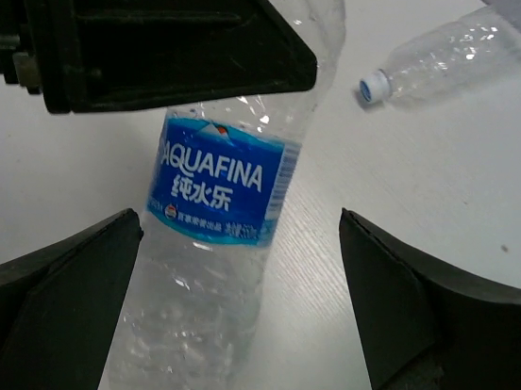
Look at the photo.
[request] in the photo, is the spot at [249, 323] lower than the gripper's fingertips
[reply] yes
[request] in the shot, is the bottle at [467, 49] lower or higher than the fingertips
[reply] higher
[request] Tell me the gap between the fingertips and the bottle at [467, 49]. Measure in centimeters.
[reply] 42
